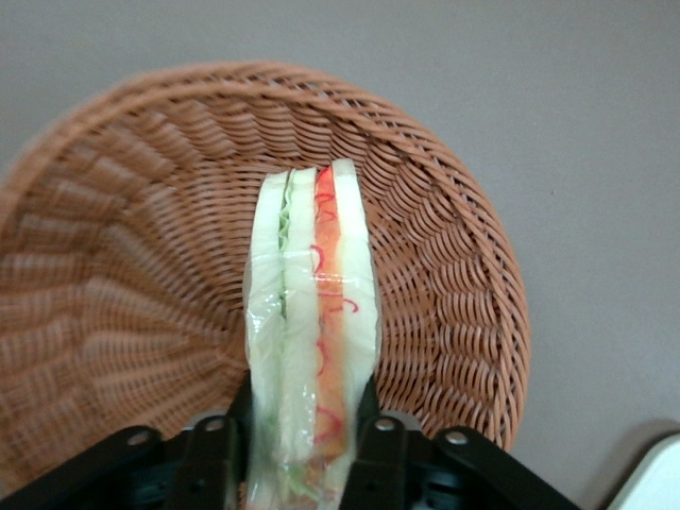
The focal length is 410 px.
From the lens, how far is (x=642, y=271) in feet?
0.879

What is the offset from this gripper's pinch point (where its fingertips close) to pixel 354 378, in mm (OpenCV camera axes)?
(16, -13, -27)

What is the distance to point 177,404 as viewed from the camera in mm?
255

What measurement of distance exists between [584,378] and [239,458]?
24.6 cm

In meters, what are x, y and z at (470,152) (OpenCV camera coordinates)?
(0.080, -0.068, 0.257)

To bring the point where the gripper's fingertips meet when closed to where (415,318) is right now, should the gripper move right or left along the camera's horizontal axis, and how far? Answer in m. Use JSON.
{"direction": "right", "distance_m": 0.056}

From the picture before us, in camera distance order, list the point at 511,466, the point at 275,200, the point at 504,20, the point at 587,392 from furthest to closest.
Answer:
the point at 587,392
the point at 504,20
the point at 275,200
the point at 511,466

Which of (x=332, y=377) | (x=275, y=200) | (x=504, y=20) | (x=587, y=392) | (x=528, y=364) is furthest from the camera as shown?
(x=587, y=392)

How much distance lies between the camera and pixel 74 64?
24.5 cm

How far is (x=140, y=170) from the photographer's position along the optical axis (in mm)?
230

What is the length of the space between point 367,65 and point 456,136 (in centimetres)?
7.0

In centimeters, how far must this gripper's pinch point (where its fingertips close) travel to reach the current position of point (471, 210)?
11.5

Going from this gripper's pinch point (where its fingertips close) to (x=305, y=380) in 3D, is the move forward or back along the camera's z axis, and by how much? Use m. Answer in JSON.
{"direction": "back", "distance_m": 0.029}

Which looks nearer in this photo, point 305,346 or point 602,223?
point 305,346

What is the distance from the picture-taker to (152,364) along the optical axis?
0.826ft

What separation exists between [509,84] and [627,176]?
0.097m

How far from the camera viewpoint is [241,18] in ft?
0.807

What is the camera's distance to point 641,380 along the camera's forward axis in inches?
10.80

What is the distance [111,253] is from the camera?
245mm

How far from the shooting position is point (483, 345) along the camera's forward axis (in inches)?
8.68

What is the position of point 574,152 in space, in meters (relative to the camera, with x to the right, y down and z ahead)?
(0.147, -0.069, 0.260)

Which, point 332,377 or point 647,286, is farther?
point 647,286

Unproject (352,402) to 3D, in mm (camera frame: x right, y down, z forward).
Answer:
(3, 46, 133)

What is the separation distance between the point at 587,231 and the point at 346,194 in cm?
18.8

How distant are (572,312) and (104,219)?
29.6cm

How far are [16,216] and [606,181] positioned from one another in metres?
0.337

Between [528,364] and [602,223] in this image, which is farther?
[602,223]
